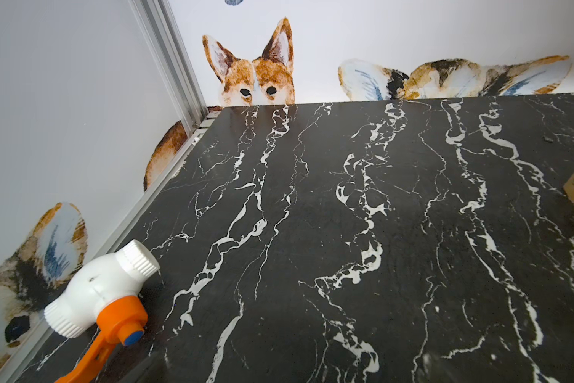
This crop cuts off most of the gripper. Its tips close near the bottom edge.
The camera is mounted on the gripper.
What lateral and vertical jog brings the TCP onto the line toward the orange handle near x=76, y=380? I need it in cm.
left 13.6 centimeters, down 6.7 centimeters
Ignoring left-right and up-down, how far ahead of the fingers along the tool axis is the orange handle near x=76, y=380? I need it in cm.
3.8 centimeters
